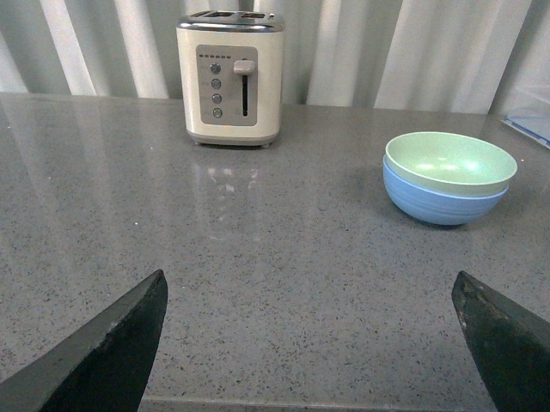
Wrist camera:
Find the left/right offset of the green bowl located at <449, 163> relative to the tips of the gripper. In inches, please.
right by 8.6
How deep is the green bowl located at <449, 163> relative to the fingertips, in the gripper's pointing direction, in inches? Digits only.
13.2
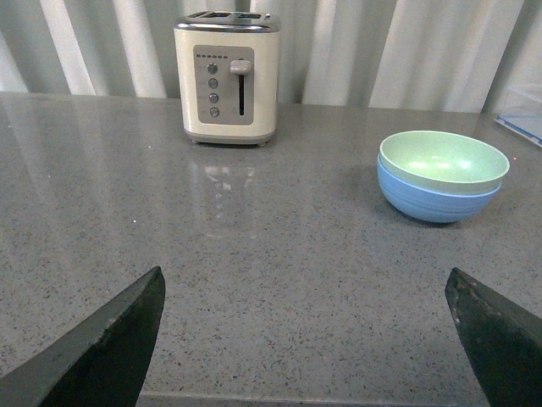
Find the left/right offset of the blue bowl located at <422, 203> relative to the tips of the gripper. In inches, please.
right by 6.0
How deep is the blue bowl located at <422, 203> relative to the fingertips, in the gripper's pointing direction, in inches? Digits only.
9.2
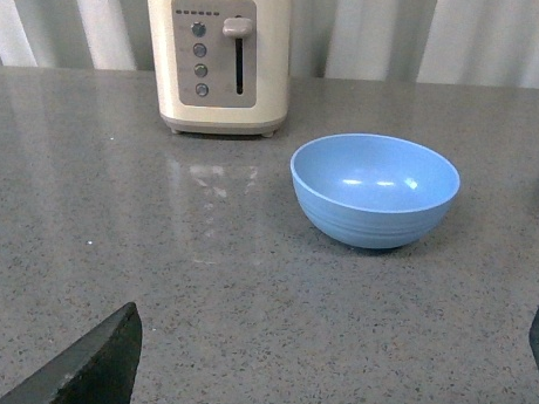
Find the left/right offset of the blue bowl located at <373, 191> relative to the tips of the gripper. In inches, please.
right by 2.8
How deep is the blue bowl located at <373, 191> relative to the fingertips, in the gripper's pointing direction, in inches? Digits only.
12.4
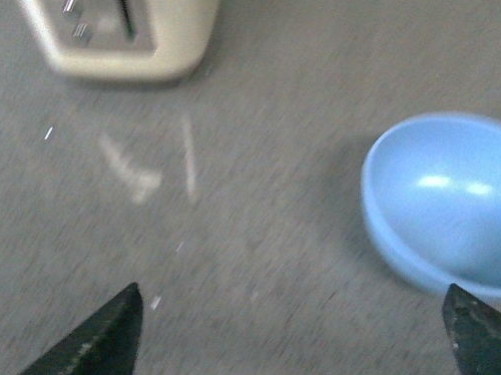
Find the left/right offset of the blue bowl located at <467, 197> relative to the tips of the gripper. In inches, please.
right by 5.7
How deep is the blue bowl located at <467, 197> relative to the fingertips, in the gripper's pointing direction, in inches? Digits only.
6.8
